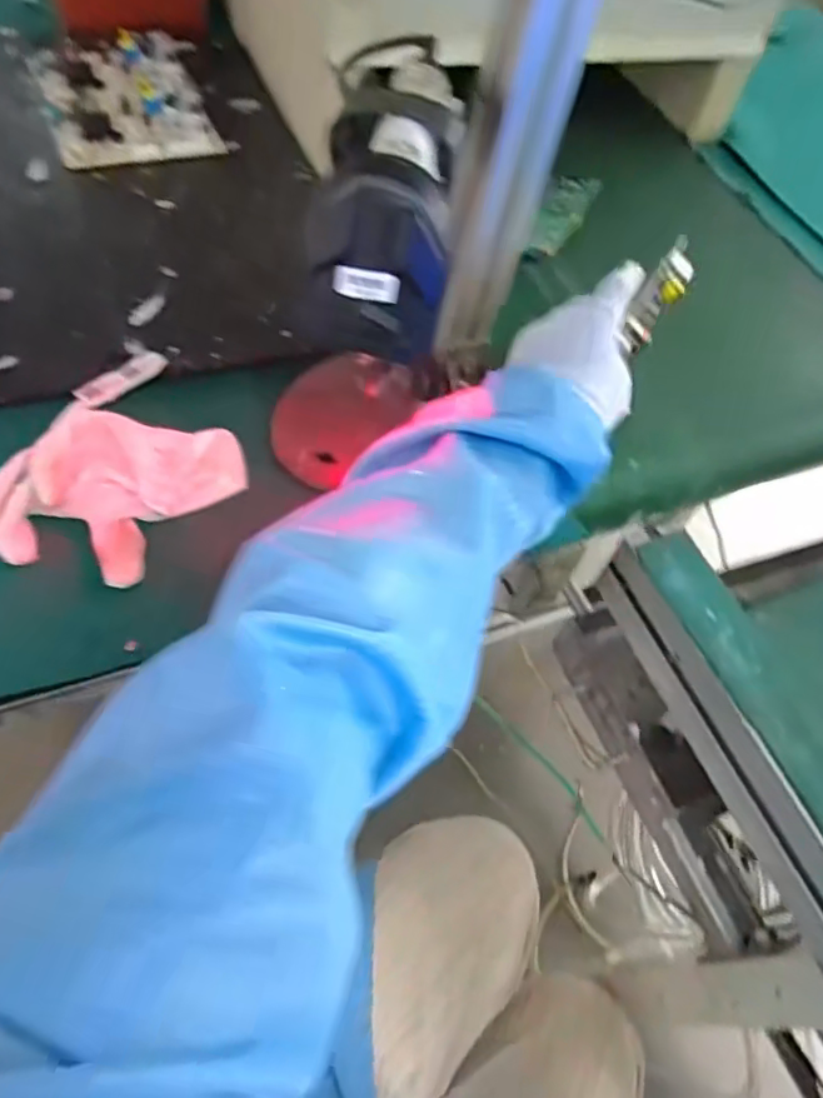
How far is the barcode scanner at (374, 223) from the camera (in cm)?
35.1
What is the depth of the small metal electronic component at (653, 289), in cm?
51.2
